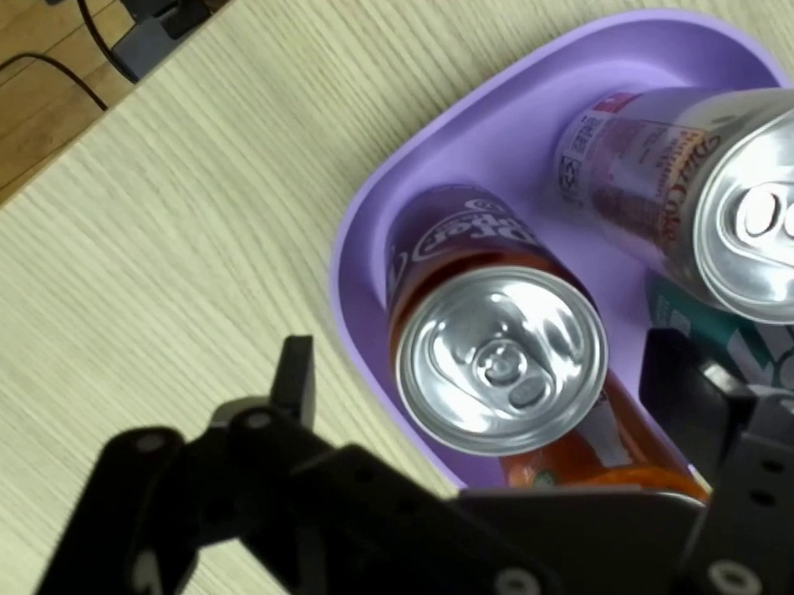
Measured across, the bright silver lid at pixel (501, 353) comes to 53 mm.
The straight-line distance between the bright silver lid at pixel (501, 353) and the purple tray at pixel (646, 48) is 144 mm.
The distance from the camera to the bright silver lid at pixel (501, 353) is 149 mm.
